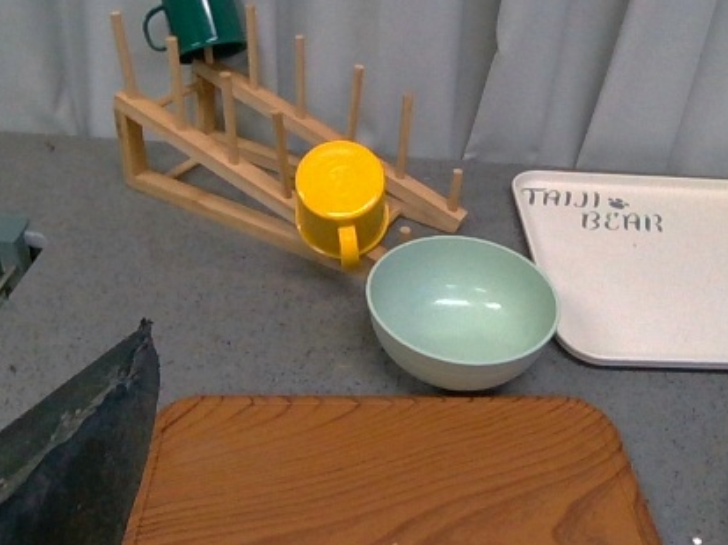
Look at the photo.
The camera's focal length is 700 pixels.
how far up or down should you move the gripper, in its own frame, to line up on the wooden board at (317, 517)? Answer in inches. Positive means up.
-10.7

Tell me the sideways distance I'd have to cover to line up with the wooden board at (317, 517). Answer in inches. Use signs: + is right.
-1.8

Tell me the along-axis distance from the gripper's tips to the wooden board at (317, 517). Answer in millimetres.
182

